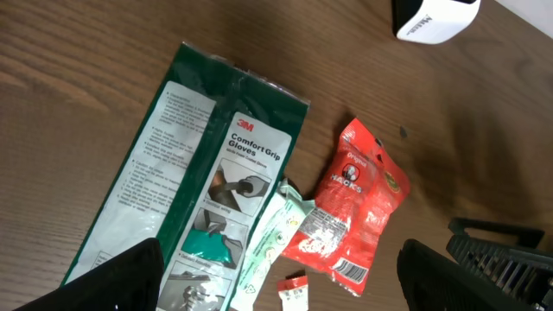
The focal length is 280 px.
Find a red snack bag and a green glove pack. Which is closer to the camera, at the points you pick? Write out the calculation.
Red snack bag: at (364, 187), depth ≈ 28.8 cm
Green glove pack: at (194, 185), depth ≈ 24.8 cm
Compare the depths: 24.8 < 28.8
Answer: green glove pack
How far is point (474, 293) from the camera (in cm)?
6.0
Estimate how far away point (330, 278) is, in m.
0.306
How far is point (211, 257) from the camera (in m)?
0.238
